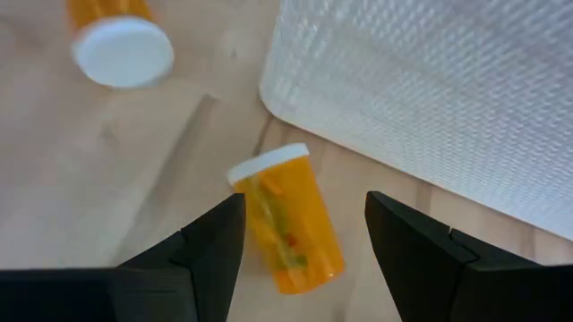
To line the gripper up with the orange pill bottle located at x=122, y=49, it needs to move 9 cm left.
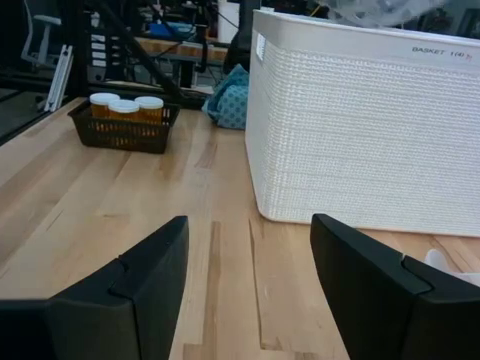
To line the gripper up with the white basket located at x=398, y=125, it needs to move 16 cm right.
